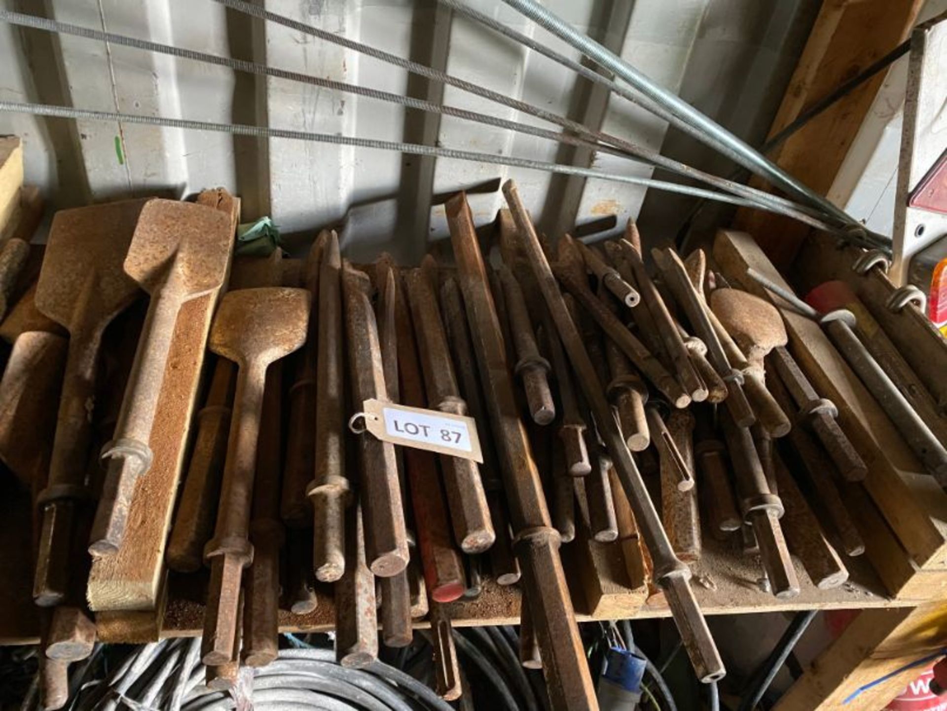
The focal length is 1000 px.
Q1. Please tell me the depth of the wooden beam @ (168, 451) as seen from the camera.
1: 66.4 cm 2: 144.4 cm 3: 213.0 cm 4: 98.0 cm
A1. 4

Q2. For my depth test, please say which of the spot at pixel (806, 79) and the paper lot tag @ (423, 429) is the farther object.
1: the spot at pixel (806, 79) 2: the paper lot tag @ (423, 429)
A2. 1

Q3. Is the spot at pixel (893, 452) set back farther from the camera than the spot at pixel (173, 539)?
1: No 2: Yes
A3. 2

